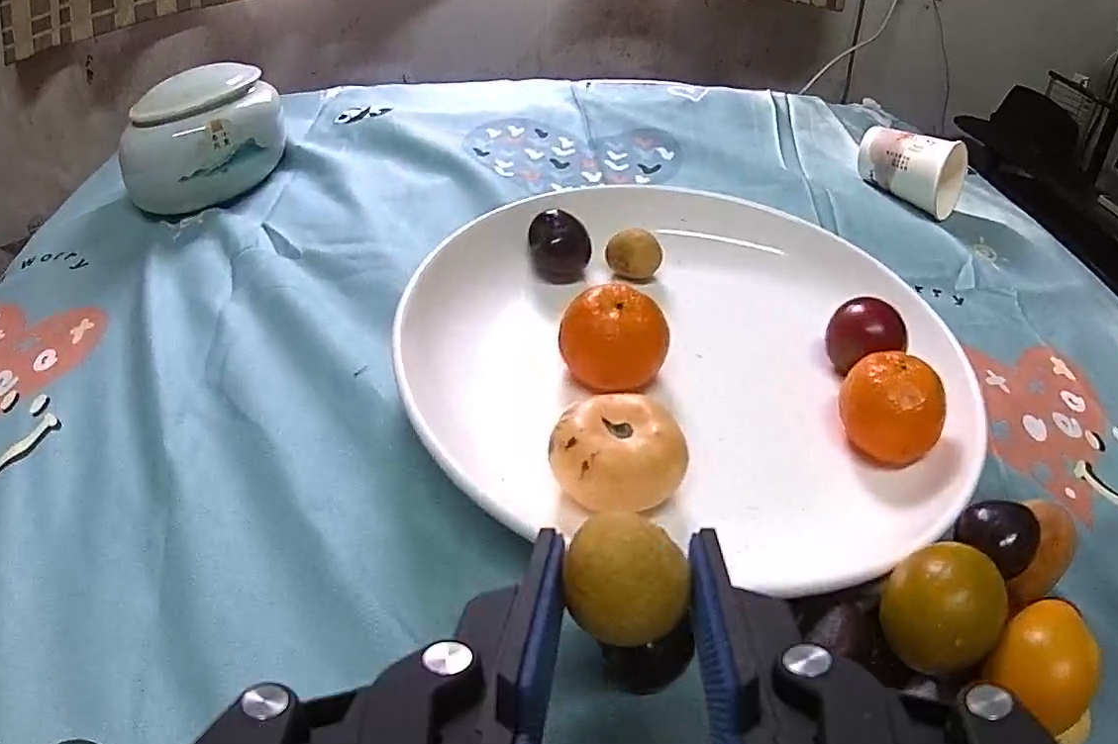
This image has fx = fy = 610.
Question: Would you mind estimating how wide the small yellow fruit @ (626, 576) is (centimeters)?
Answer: It measures about 2.3 cm.

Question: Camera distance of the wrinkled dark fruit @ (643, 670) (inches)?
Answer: That's 6.3 in.

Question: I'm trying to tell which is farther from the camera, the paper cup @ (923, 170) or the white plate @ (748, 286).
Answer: The paper cup is deeper.

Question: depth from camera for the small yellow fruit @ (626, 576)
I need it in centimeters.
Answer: Estimated at 10.5 cm.

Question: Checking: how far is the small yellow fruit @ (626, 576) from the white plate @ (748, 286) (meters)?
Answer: Roughly 0.246 m in a straight line.

